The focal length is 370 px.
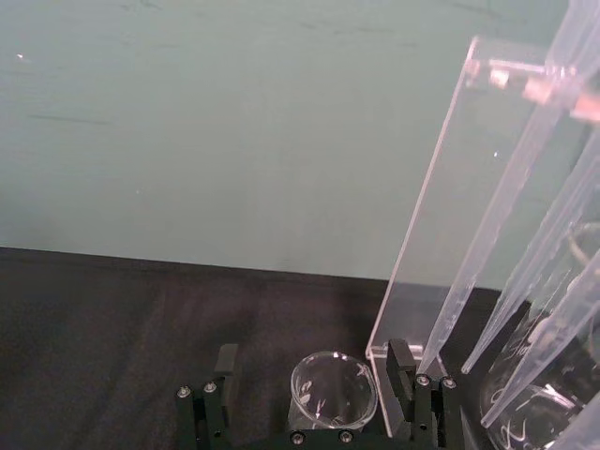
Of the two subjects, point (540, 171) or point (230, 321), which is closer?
point (230, 321)

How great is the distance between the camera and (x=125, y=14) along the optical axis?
0.503 m

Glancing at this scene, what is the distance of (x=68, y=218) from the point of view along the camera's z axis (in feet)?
2.263

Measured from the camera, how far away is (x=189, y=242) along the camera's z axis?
28.93 inches

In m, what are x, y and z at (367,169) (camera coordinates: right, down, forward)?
(0.121, -0.099, 0.642)

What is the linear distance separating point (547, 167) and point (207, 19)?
0.600 meters

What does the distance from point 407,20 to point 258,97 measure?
238 millimetres

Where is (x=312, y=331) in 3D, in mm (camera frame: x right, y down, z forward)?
(10, 73, 254)

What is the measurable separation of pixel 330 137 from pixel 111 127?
1.166 feet

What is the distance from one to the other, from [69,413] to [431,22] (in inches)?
22.96

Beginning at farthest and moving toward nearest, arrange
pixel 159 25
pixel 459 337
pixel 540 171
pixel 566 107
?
pixel 540 171
pixel 159 25
pixel 459 337
pixel 566 107

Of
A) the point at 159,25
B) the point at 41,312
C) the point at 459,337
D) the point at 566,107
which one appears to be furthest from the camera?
the point at 159,25

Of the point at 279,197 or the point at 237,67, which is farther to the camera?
the point at 279,197

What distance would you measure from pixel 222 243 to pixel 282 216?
0.138m

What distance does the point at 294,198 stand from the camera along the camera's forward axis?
0.679 metres

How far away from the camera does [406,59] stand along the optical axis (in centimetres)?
53.7

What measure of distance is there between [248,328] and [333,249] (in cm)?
51.6

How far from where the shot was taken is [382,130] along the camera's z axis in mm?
601

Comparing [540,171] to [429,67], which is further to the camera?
[540,171]

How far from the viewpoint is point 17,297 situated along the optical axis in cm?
24.2

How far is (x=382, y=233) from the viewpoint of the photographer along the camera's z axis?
730mm

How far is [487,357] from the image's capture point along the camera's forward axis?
0.247 metres

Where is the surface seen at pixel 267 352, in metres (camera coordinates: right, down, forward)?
(-0.020, 0.081, 0.236)
